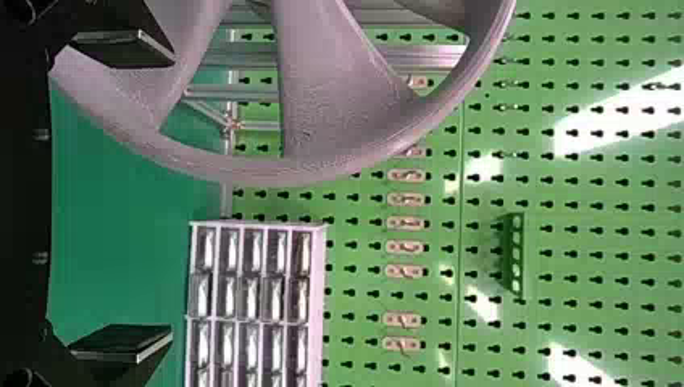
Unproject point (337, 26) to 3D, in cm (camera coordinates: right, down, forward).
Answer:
(-0.3, -9.6, 19.5)

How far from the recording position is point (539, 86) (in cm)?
71.2

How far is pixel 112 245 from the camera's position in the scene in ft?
1.38

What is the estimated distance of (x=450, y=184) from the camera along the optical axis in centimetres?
71.2

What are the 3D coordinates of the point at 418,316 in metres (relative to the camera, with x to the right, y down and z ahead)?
(0.151, 0.242, 0.700)

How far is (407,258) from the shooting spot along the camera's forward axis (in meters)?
0.71

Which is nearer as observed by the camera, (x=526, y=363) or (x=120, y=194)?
(x=120, y=194)

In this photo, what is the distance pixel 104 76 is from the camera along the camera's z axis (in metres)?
0.19

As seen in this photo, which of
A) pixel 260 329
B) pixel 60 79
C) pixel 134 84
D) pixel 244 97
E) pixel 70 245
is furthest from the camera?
pixel 260 329

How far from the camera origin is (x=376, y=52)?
206 millimetres

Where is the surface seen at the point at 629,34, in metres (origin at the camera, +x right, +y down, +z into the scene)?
(0.587, -0.333, 0.707)

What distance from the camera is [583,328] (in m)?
0.68

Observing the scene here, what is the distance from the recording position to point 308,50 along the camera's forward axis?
0.640 feet

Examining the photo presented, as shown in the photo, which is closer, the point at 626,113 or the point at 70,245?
the point at 70,245

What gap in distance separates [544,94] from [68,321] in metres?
0.86

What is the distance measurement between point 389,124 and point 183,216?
1.583 ft

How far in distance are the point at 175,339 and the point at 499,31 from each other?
1.989 feet

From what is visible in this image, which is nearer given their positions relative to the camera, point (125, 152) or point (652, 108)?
point (125, 152)

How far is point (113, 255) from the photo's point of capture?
16.69 inches

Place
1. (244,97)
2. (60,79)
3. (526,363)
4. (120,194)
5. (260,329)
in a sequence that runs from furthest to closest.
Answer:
(526,363) > (260,329) > (244,97) > (120,194) > (60,79)

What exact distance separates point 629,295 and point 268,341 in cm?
69.8

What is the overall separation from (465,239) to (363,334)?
28.2cm

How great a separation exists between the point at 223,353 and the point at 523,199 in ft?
2.07
